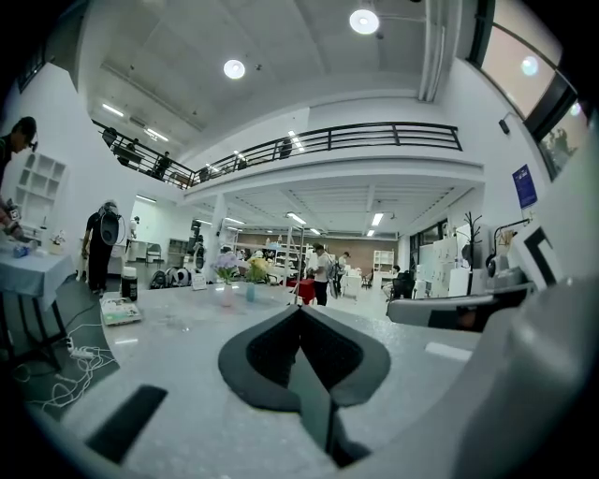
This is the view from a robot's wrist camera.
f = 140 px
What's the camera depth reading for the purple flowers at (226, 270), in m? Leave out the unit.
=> 0.69
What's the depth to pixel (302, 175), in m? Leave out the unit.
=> 2.42
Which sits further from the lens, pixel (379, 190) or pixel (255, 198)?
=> pixel (255, 198)
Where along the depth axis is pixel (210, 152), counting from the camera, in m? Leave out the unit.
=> 5.04
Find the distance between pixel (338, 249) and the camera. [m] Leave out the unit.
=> 7.18
